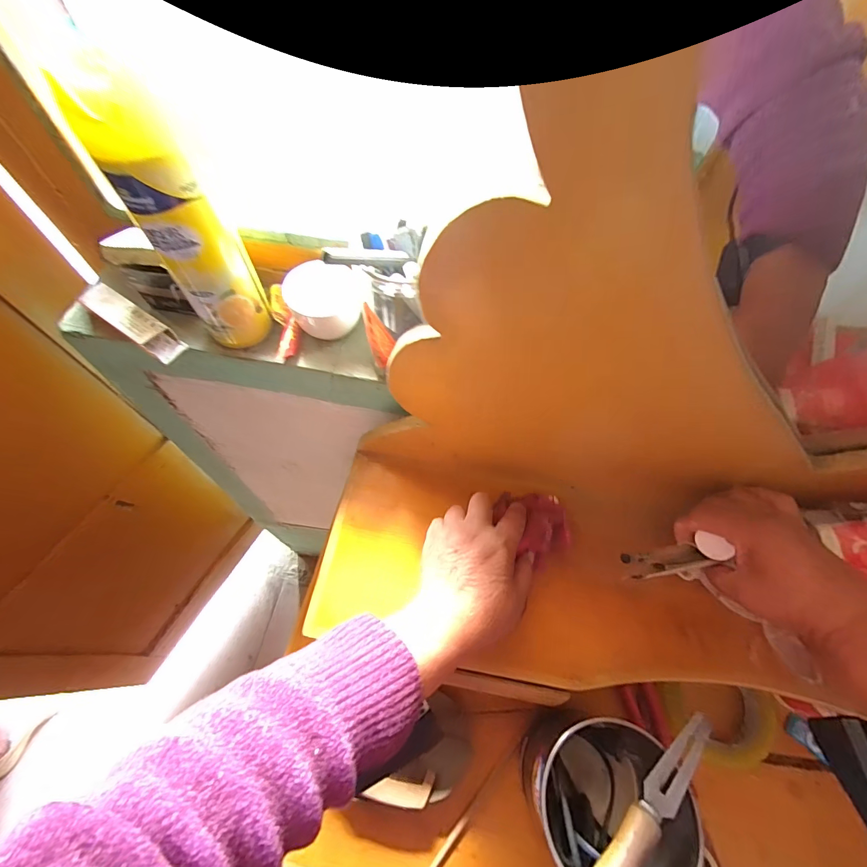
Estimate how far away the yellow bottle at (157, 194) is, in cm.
32.5
